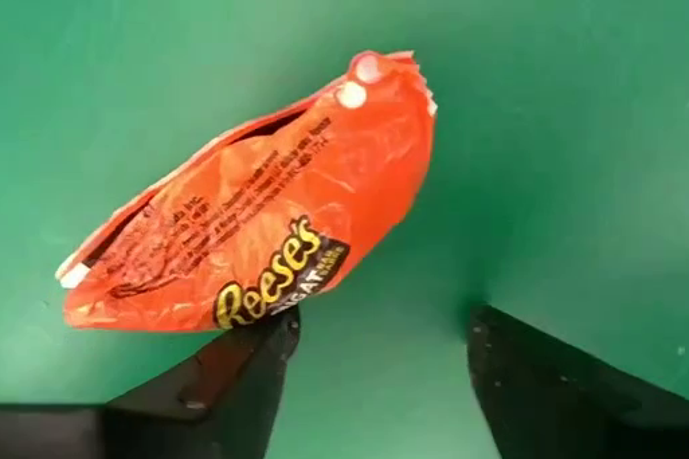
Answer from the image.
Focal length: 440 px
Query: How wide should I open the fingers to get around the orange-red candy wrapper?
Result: Close to 3.2 cm.
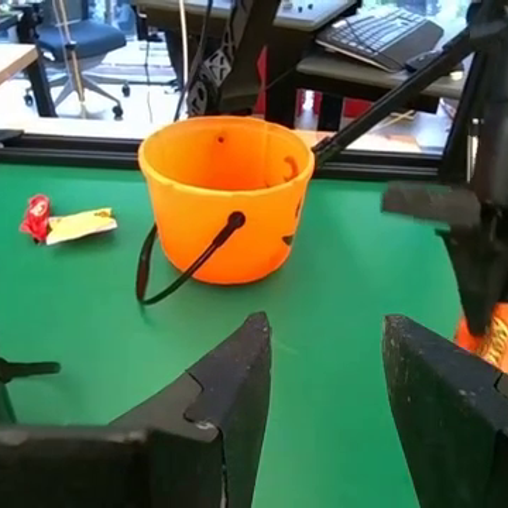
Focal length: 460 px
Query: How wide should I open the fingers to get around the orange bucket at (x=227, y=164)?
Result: Close to 14.8 cm.
